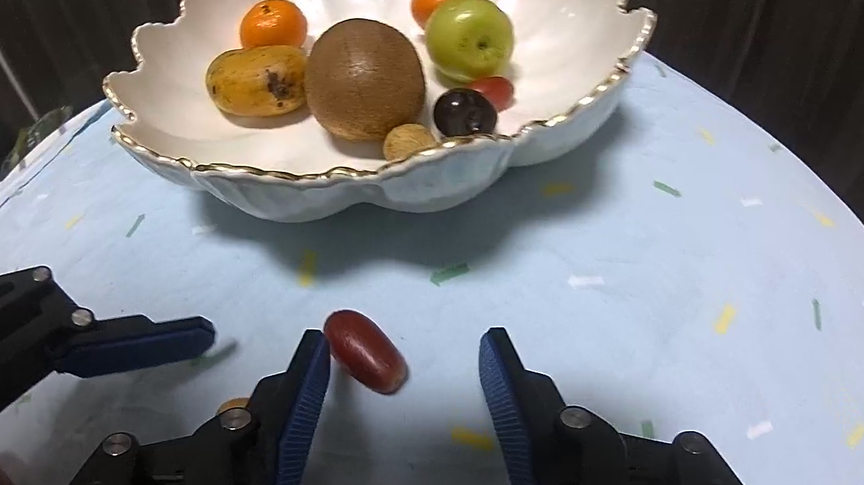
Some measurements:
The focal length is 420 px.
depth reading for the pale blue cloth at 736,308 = 12.8 centimeters
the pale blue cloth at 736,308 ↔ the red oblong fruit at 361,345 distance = 15.0 centimeters
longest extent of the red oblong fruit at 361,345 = 3.3 centimeters
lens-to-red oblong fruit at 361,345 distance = 12.9 centimeters
